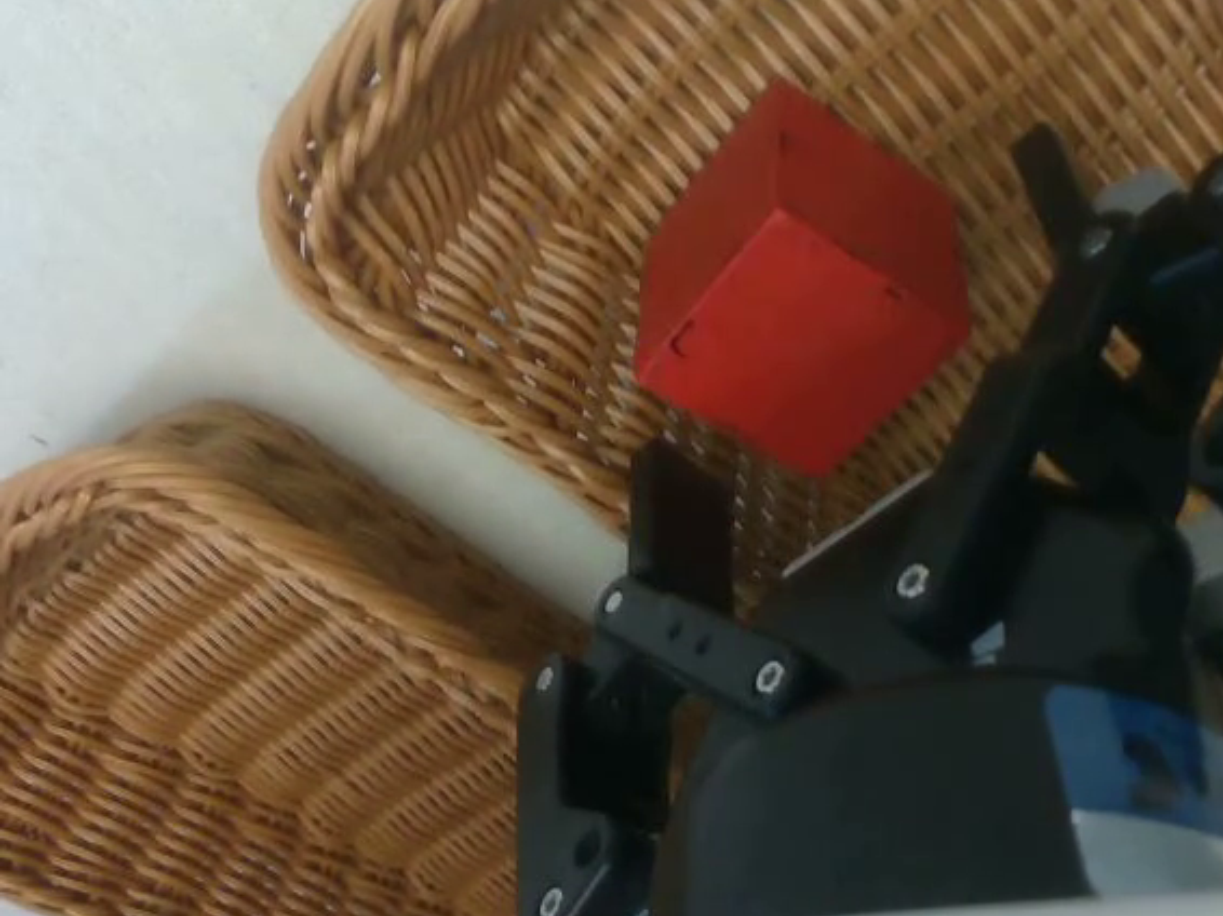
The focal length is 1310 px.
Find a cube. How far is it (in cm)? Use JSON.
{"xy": [800, 305], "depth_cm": 24.3}
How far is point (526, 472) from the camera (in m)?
0.371
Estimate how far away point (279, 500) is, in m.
0.316
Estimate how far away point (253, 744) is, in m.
0.443
